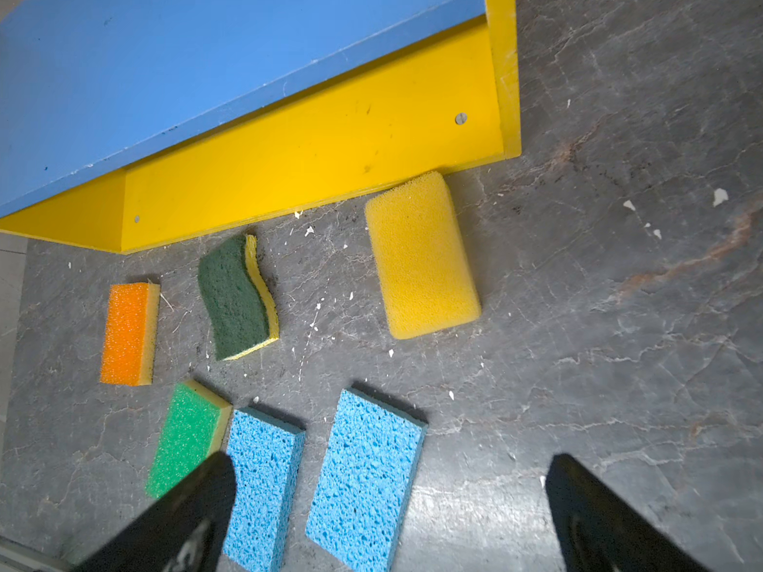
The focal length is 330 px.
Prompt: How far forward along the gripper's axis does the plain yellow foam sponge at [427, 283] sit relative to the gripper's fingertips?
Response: about 161 millimeters

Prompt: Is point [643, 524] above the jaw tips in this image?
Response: no

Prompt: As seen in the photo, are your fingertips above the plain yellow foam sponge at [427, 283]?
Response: no

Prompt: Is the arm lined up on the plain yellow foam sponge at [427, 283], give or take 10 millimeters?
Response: no

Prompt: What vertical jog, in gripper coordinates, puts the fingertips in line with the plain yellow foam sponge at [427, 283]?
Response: 26 millimeters down

